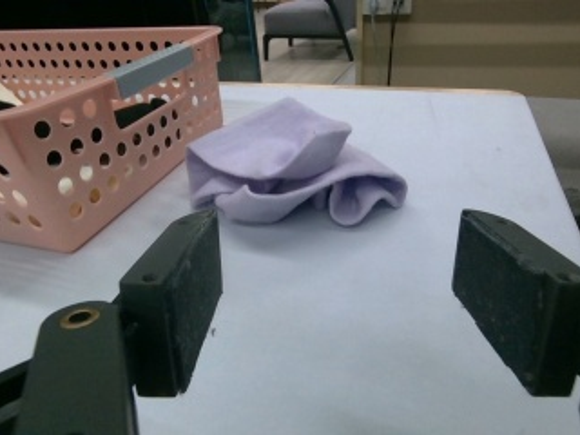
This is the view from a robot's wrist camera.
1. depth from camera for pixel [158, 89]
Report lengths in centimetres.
37.1 cm
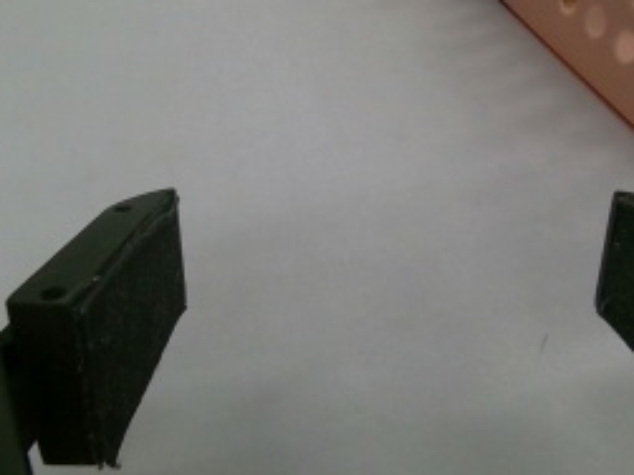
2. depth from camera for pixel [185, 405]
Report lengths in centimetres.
12.2 cm
